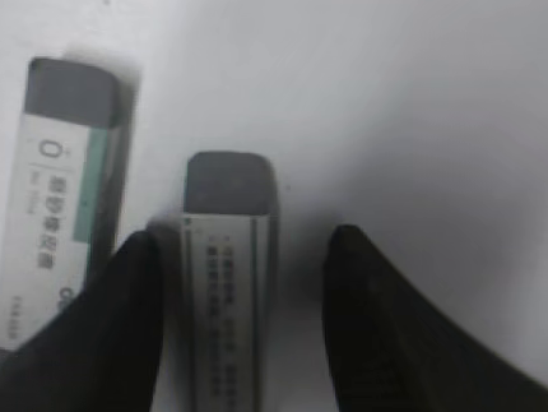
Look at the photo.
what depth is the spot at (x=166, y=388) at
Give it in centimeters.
12.9 centimeters from the camera.
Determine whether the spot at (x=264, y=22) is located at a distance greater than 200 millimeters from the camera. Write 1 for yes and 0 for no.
0
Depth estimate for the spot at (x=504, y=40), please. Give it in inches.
That's 4.3 inches.
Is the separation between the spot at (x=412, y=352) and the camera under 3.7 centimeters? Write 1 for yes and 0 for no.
0
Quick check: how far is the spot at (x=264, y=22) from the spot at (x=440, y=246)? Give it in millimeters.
About 53 millimeters apart.
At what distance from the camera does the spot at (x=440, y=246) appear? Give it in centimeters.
Estimated at 12.1 centimeters.
